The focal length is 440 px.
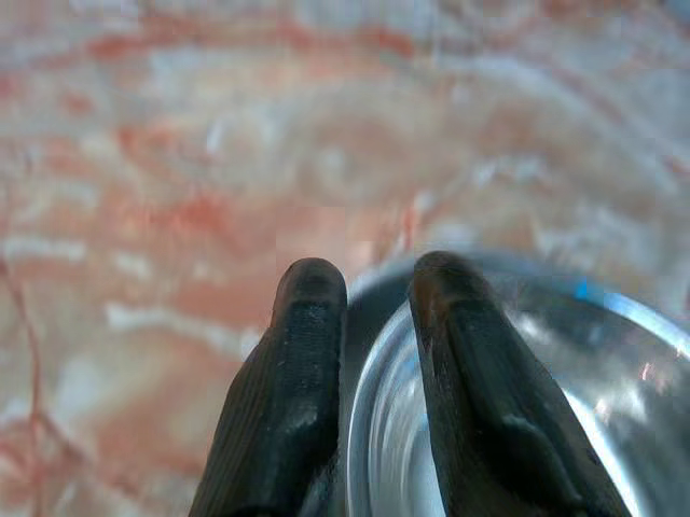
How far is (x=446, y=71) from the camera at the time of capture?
384mm

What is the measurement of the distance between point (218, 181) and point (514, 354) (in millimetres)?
223

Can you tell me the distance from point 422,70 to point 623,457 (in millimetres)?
324

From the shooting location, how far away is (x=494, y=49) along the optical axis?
16.95 inches

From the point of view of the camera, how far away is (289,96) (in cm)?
32.2

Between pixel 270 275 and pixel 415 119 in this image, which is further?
pixel 415 119

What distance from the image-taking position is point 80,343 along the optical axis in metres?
0.183

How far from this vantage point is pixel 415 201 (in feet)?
0.883

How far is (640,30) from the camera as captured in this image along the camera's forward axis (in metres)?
0.532

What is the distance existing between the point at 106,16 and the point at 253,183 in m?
0.233

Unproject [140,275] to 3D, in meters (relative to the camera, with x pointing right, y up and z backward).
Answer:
(-0.098, -0.010, -0.207)

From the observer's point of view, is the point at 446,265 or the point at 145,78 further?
the point at 145,78

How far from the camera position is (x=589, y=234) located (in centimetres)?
27.5

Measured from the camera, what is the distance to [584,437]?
0.058m

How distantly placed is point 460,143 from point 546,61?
0.196 meters

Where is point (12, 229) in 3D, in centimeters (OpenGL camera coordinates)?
(-16.4, 1.2, -21.3)

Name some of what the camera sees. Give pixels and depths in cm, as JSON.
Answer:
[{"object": "bowl", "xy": [595, 368], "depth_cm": 16.5}]

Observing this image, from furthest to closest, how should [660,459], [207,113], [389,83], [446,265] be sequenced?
[389,83] → [207,113] → [660,459] → [446,265]
